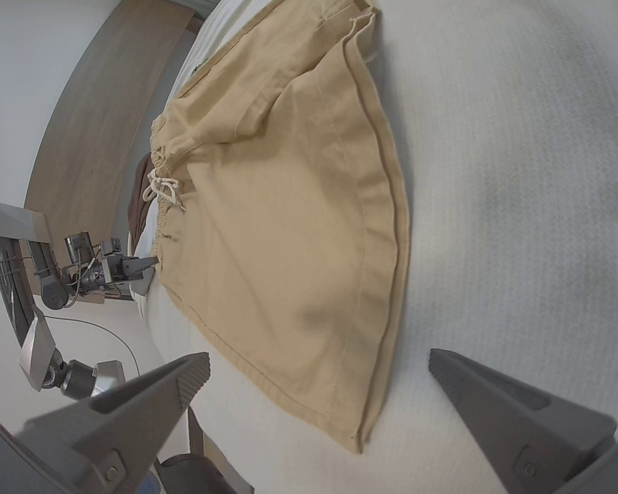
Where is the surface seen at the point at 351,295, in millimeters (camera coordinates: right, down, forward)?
(22, 26, 123)

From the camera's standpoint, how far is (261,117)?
0.551ft

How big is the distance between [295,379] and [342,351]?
47 millimetres

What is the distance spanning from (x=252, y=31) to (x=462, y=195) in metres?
0.364

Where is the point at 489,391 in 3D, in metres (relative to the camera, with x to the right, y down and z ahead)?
(0.052, 0.042, 0.052)

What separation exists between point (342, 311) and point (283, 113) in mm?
136

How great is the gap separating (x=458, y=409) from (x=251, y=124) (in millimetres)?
217

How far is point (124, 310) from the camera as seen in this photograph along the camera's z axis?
2.865 ft

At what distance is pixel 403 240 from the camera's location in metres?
0.105

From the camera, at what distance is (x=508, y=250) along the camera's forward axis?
7.2cm

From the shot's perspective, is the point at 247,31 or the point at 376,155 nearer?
the point at 376,155

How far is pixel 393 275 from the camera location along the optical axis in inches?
4.14

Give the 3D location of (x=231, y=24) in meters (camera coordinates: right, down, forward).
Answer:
(-0.196, -0.540, 0.431)

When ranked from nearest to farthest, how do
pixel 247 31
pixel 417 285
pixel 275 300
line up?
1. pixel 417 285
2. pixel 275 300
3. pixel 247 31

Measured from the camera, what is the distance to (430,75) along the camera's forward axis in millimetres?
99

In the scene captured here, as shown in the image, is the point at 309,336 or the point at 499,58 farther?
the point at 309,336

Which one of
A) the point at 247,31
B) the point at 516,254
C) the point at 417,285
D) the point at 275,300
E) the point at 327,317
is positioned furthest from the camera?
the point at 247,31

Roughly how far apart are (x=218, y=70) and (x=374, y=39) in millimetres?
286

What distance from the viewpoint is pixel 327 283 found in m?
0.137

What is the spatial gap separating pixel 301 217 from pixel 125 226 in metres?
1.015

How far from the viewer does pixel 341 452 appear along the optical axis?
11.2 centimetres

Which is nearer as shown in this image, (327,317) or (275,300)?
(327,317)

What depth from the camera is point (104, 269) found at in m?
0.358
